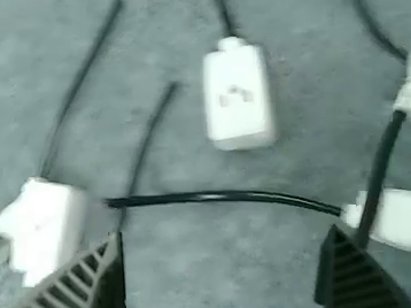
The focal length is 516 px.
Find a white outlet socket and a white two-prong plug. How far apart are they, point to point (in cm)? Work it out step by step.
White outlet socket: at (238, 97), depth ≈ 25.6 cm
White two-prong plug: at (40, 224), depth ≈ 27.9 cm
Offset in the image plane ≈ 12.3 cm
Depth offset = 27.9 - 25.6 = 2.3 cm
Straight-line distance = √(offset in the image plane² + depth offset²) = √(12.3² + 2.3²) = 12.5 cm
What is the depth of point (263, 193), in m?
0.256
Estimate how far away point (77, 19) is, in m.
0.343
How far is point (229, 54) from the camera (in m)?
0.266
